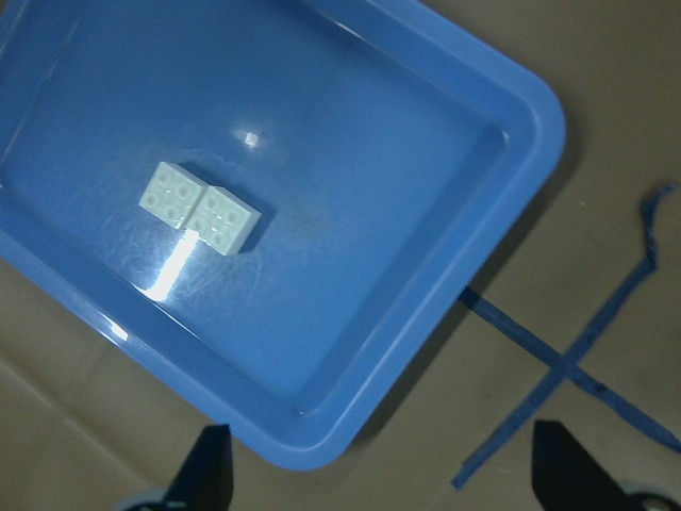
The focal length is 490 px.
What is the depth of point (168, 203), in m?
0.309
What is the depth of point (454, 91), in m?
0.287
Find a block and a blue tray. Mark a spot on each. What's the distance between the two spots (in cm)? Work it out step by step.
Block: at (173, 192), depth ≈ 30.8 cm
Blue tray: at (388, 144), depth ≈ 30.1 cm
Difference in the image plane ≈ 13.6 cm
Depth difference = 30.8 - 30.1 = 0.7 cm
Straight-line distance = √(difference in the image plane² + depth difference²) = √(13.6² + 0.7²) = 13.6 cm
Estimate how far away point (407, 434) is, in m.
0.313
